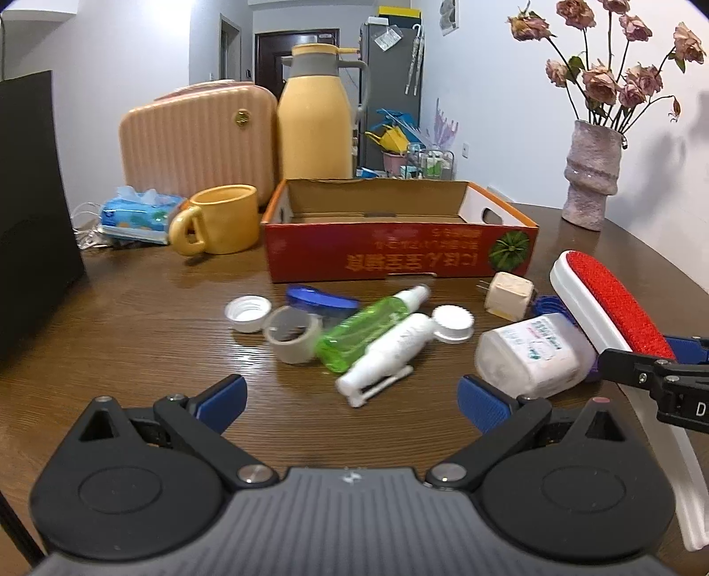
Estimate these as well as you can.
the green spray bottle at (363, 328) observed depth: 10.1 inches
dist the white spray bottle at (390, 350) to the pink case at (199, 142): 19.3 inches
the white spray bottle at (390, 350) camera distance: 9.4 inches
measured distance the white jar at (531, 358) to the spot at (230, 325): 10.3 inches
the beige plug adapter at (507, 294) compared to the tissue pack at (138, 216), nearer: the beige plug adapter
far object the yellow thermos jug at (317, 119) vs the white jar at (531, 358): the yellow thermos jug
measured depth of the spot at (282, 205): 18.3 inches
